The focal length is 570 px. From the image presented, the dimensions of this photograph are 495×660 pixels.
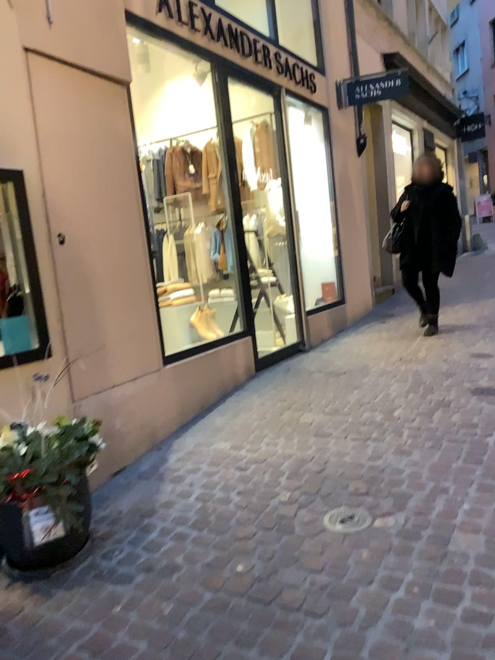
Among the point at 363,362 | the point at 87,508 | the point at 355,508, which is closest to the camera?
the point at 87,508

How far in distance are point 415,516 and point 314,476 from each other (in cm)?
60

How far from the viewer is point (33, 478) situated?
228cm

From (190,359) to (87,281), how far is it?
1.08 metres

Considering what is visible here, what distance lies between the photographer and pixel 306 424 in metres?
3.55

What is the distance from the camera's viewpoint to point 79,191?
9.97 ft

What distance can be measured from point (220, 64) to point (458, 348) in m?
3.03

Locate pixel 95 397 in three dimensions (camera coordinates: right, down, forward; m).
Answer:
(-0.82, 0.37, 3.10)

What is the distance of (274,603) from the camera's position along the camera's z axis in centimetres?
198

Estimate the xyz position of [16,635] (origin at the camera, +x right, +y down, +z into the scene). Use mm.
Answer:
(-793, 1051, 1982)

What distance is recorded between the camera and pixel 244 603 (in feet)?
6.55

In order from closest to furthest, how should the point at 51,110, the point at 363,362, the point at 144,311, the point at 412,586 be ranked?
the point at 412,586, the point at 51,110, the point at 144,311, the point at 363,362

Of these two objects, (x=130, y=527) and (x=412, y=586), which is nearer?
(x=412, y=586)

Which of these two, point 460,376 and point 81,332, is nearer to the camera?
point 81,332

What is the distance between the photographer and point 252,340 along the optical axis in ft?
15.4

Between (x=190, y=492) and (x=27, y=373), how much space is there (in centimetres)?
99

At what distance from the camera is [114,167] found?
3303 millimetres

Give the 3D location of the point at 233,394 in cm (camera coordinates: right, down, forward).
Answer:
(-10, 48, 424)

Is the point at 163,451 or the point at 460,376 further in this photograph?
the point at 460,376

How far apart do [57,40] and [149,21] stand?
3.34 feet

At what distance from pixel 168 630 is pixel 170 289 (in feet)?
9.68

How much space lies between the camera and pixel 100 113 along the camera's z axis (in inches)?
126

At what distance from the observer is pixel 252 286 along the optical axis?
477 cm
